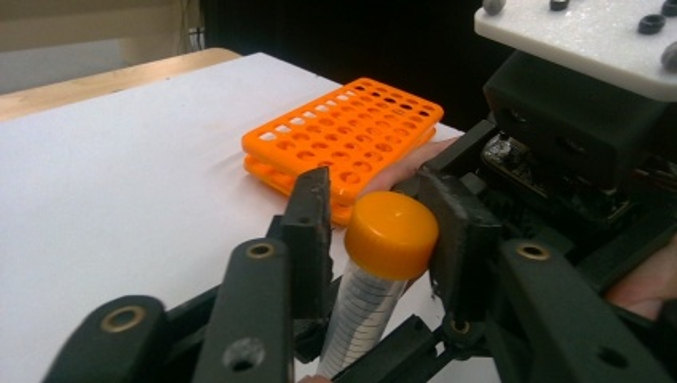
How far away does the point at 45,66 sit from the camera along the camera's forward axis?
5.540 feet

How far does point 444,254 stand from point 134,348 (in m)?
0.066

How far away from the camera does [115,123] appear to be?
375 millimetres

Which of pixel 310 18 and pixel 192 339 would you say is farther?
pixel 310 18

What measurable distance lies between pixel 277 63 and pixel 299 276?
1.866 ft

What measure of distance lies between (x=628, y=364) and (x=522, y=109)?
0.061 meters

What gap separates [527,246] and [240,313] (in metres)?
0.061

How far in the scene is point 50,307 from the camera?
21.3 centimetres

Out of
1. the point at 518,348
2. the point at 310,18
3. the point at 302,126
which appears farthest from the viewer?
the point at 310,18

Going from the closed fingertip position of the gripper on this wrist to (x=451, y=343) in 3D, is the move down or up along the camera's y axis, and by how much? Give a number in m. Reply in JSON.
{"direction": "down", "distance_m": 0.038}

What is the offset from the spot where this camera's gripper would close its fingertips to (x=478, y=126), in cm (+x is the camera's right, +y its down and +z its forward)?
(4.5, -2.8, 2.5)

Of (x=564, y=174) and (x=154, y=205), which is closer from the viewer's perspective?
(x=564, y=174)

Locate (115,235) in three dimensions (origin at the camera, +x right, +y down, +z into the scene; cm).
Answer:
(-17.0, 3.3, 26.2)

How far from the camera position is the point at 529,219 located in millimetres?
108

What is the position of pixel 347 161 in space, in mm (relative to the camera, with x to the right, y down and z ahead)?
(8, -26, 306)

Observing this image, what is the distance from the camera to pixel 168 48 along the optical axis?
5.672 ft

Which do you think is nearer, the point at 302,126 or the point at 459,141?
the point at 459,141

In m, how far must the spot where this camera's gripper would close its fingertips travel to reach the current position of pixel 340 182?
0.169

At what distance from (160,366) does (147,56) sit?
85.29 inches

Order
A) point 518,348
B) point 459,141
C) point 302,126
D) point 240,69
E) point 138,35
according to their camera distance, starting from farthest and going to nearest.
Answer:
point 138,35 → point 240,69 → point 302,126 → point 459,141 → point 518,348

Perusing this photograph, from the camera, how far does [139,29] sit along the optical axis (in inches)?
61.94

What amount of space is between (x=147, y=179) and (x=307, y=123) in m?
0.158

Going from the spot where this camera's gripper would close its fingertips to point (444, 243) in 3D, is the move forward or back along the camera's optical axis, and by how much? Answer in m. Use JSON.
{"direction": "back", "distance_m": 0.027}

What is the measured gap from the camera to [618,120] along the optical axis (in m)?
0.075

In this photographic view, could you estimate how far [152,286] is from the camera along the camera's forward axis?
23.5cm

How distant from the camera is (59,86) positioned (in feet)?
1.489

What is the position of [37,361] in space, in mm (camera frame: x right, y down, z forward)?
(-165, 93, 189)
